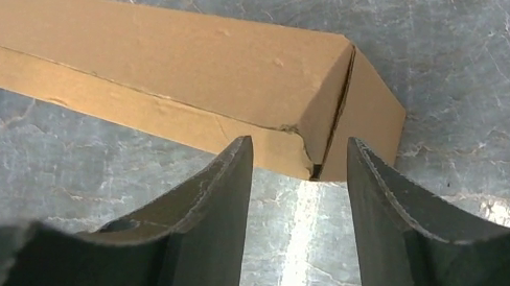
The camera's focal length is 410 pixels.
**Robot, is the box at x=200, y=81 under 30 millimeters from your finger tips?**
no

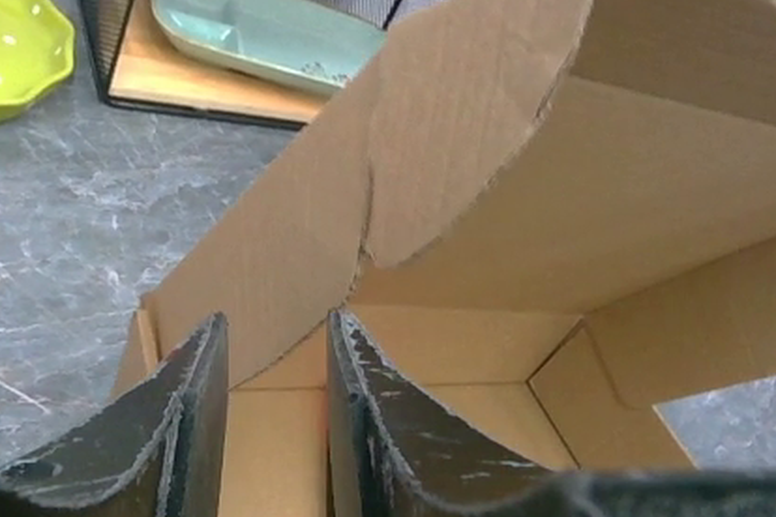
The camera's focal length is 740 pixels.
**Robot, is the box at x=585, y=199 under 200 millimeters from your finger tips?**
yes

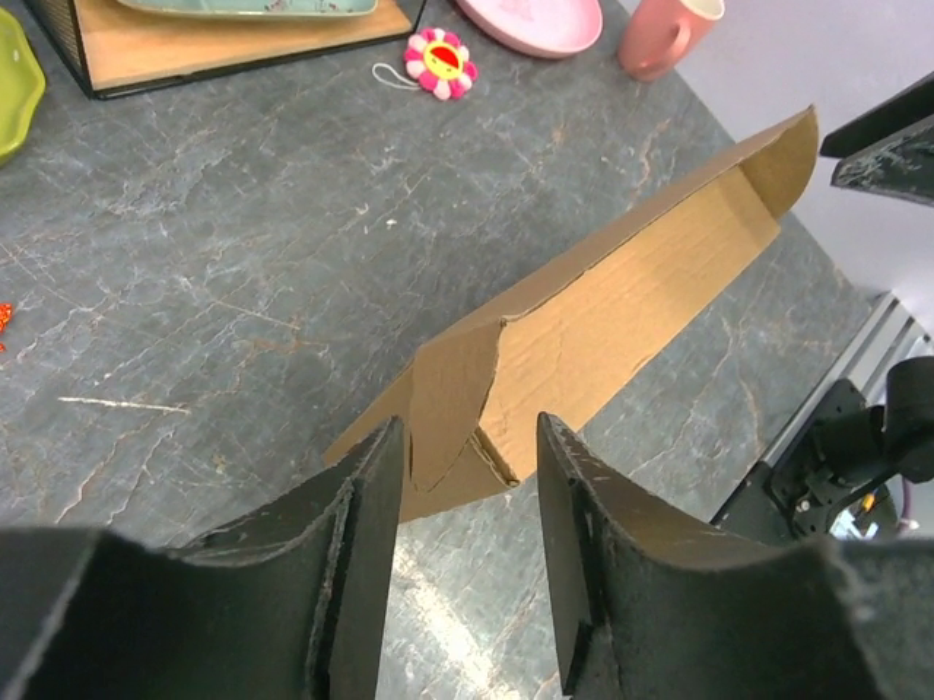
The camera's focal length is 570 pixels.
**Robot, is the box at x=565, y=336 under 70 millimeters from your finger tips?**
no

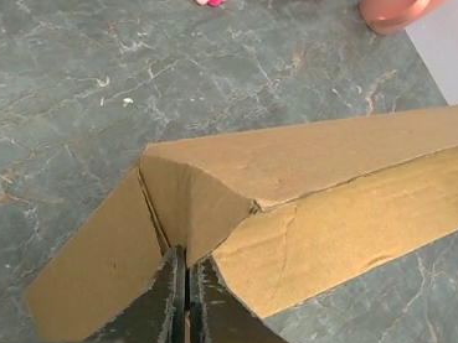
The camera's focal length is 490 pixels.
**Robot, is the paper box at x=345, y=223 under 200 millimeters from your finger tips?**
yes

